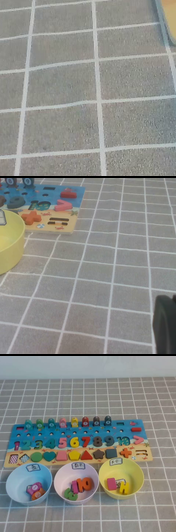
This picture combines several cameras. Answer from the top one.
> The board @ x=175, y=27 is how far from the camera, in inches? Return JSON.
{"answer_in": 13.9}
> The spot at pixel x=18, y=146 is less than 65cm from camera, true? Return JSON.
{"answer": true}
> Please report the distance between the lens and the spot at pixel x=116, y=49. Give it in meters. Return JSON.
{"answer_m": 0.354}
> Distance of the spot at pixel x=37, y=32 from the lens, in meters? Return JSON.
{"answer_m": 0.381}
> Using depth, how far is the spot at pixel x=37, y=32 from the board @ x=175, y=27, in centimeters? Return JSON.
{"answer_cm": 10.1}
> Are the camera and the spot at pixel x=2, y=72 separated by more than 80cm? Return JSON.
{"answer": false}
